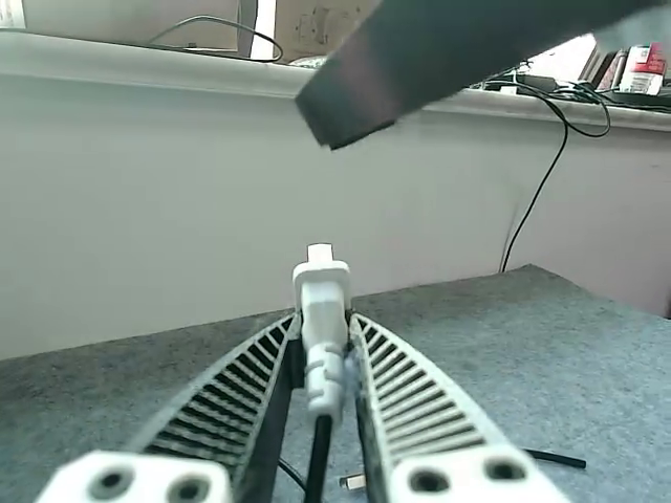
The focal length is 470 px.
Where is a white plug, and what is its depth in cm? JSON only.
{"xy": [322, 277], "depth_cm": 14.1}
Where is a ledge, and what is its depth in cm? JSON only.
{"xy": [28, 55], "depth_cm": 35.1}
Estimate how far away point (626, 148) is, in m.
0.764
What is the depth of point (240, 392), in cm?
10.2
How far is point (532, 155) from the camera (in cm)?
67.4
